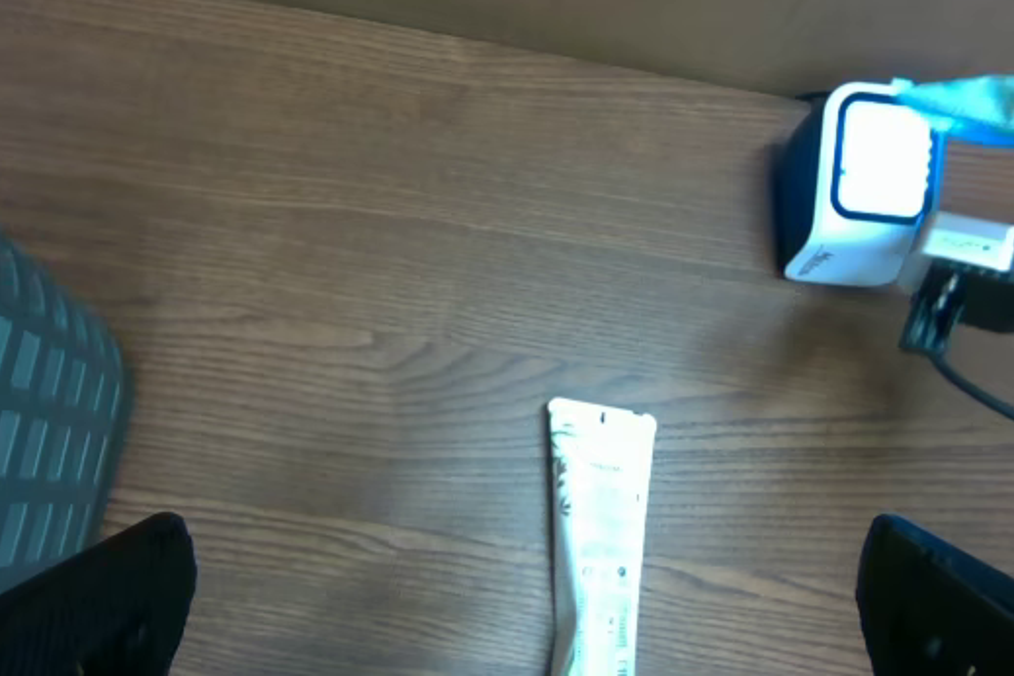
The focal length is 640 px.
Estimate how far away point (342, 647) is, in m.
0.38
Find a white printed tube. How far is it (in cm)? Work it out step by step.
Location: (602, 434)
Opposite edges: (555, 537), (643, 537)
Span in the image = 643 - 555 = 88 px
True span ≈ 5.5 cm
Depth = focal length × true span / span in the image = 640 × 5.5 / 88 = 40.0 cm
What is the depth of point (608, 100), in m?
0.51
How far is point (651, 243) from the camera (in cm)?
47.7
